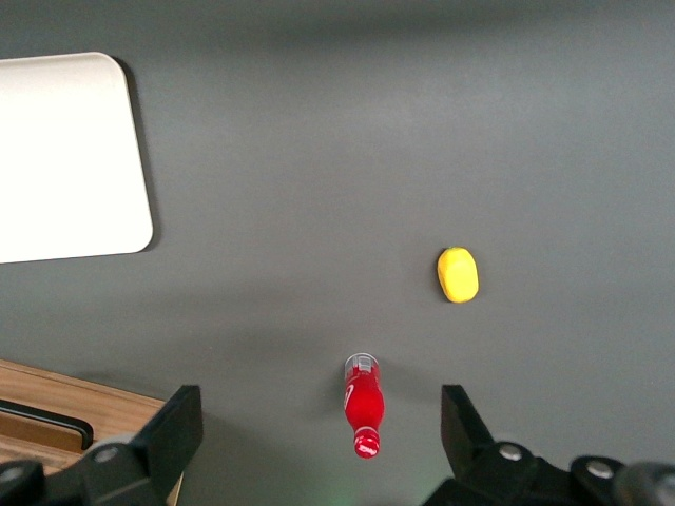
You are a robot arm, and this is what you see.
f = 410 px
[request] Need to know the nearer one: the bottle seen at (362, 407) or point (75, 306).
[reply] the bottle seen at (362, 407)
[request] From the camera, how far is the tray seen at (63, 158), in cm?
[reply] 55.9 centimeters
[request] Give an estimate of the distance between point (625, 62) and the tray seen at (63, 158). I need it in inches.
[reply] 30.8 inches
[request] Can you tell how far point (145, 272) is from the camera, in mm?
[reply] 595 millimeters
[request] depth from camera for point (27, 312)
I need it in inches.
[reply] 23.8 inches
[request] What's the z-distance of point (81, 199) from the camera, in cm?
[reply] 57.0 centimeters
